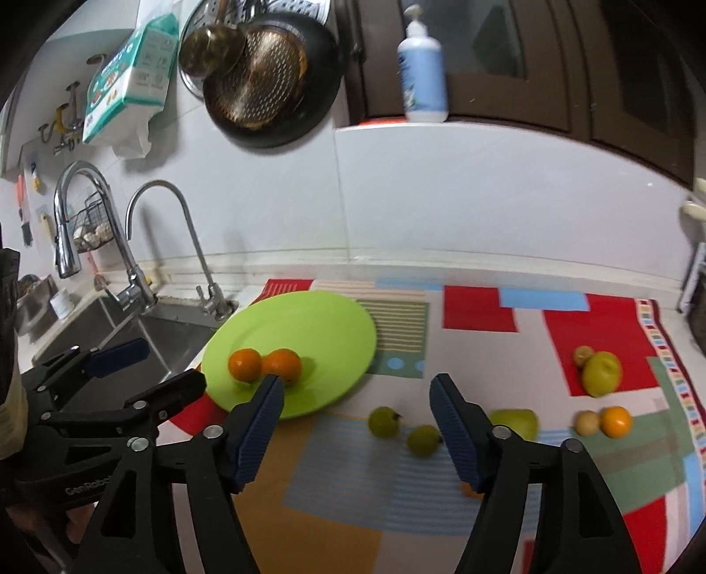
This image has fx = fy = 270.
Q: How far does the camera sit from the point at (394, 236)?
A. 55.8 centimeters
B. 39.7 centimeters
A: B
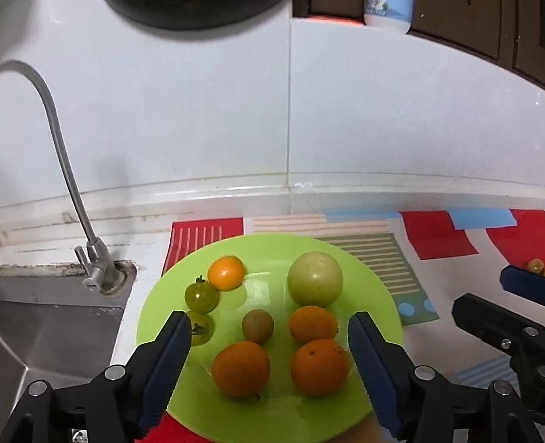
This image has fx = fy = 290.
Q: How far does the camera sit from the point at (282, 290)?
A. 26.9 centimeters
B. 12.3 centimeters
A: A
